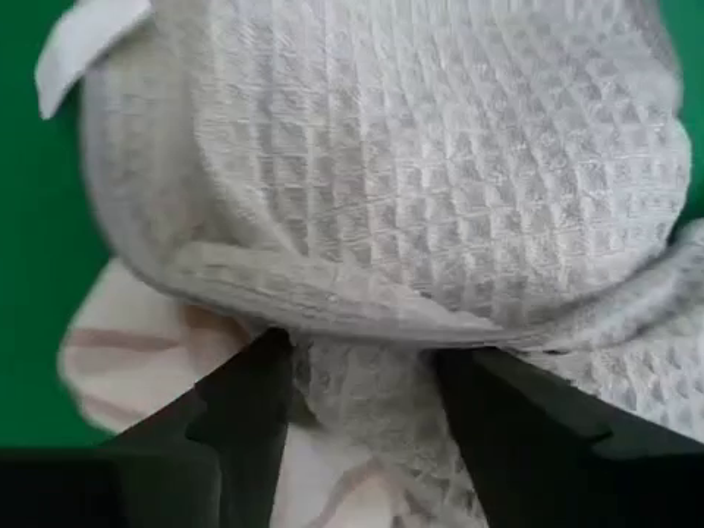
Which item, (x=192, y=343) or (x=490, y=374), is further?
(x=192, y=343)

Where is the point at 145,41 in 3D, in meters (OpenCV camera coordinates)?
(-0.056, -0.060, 0.124)

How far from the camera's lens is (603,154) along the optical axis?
0.10 m

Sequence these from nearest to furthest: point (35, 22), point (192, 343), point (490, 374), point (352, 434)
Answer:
1. point (490, 374)
2. point (352, 434)
3. point (192, 343)
4. point (35, 22)

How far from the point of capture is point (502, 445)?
0.08 metres

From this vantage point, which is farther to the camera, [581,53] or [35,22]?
[35,22]

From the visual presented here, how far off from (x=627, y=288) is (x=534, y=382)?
4.3 cm

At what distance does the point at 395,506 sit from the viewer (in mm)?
129

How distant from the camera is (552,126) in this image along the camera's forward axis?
107 mm

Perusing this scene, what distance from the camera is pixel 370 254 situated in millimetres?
95

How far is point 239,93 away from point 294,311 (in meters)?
0.05

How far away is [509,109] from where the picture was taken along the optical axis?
109 mm

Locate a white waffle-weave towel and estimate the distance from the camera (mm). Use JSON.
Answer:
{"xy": [437, 176], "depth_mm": 100}

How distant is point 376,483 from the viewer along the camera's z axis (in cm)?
12.7

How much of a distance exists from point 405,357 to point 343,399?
17 millimetres

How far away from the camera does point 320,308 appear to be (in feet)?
0.30

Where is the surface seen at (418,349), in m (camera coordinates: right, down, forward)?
(0.014, 0.018, 0.100)

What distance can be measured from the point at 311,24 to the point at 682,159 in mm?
90
